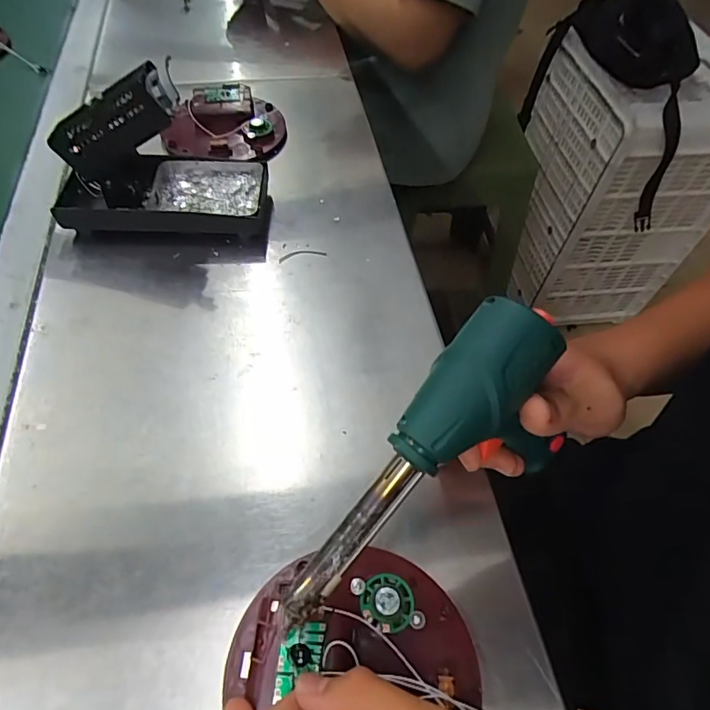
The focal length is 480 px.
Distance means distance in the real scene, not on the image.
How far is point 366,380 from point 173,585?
171 millimetres

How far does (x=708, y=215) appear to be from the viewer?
1.021m

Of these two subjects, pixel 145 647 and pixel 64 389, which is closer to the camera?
pixel 145 647

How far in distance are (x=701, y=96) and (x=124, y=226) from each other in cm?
102.2

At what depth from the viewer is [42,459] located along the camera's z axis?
297mm

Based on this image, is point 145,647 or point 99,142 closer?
point 145,647

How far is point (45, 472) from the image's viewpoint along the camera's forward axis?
0.959 feet

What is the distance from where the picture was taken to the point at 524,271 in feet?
4.061

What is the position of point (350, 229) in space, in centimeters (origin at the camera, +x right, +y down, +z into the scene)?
(-0.4, -11.0, 42.6)

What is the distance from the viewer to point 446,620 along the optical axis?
251 mm

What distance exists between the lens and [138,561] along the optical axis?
0.868ft

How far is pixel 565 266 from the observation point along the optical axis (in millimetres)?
1120

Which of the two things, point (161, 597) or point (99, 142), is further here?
point (99, 142)

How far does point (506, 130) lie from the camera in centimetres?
120.3

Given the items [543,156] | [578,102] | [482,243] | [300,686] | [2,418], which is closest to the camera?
[300,686]

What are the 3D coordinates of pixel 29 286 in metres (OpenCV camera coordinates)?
(-0.251, -0.053, 0.371)

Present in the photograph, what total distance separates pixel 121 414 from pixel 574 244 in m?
1.011

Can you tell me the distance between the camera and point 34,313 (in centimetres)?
35.7

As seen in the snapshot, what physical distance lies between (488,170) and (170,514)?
867 millimetres

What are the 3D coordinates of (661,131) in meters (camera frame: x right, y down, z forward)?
(0.533, -0.388, 0.857)

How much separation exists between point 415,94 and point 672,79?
49.2 centimetres

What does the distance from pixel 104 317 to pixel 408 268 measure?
241 mm

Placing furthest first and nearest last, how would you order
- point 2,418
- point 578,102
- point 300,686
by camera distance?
1. point 578,102
2. point 2,418
3. point 300,686
